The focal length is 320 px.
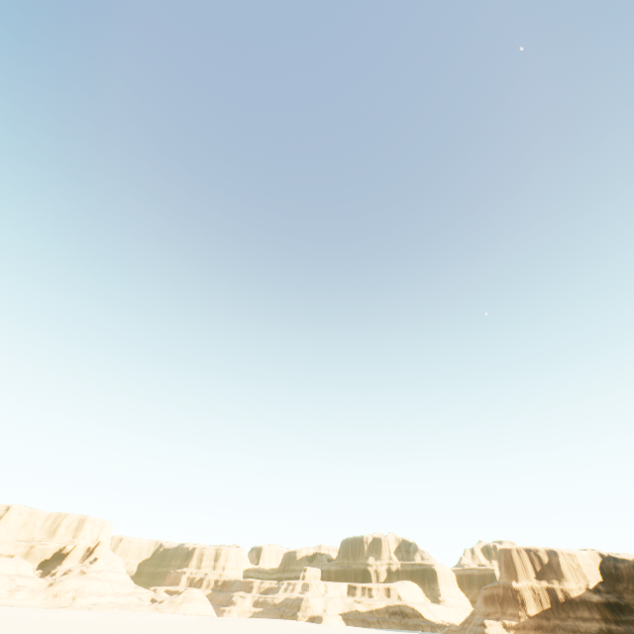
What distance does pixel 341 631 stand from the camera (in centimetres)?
5962

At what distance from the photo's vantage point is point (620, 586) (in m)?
61.3

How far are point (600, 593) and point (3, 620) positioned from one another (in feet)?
321

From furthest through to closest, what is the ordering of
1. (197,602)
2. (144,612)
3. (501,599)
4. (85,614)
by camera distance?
(197,602)
(144,612)
(501,599)
(85,614)

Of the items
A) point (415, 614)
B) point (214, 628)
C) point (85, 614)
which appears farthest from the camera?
point (415, 614)

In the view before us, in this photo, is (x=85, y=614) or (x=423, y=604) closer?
(x=85, y=614)

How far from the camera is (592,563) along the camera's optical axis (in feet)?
212

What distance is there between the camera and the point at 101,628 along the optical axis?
42219 mm

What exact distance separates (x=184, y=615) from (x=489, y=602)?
6476 centimetres

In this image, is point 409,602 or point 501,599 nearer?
point 501,599

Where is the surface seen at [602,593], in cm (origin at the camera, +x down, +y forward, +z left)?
(5178, 5928, -5345)

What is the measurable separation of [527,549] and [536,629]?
43.2 feet

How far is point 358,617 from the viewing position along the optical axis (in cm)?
7125

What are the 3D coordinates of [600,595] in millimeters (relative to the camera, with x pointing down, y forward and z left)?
(51654, 58719, -52572)

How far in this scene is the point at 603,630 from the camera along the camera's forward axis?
5419 cm

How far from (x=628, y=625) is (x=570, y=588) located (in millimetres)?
8141

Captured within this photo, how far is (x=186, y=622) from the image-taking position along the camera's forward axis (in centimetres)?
6059

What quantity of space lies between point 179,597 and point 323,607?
35364 mm

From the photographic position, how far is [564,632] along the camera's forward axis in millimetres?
55938

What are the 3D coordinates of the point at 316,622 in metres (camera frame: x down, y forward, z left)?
(65.74, 68.19, 0.11)

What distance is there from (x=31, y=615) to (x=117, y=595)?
3235 centimetres

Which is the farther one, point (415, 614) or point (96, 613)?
point (415, 614)

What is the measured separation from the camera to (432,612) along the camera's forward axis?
76.3 m
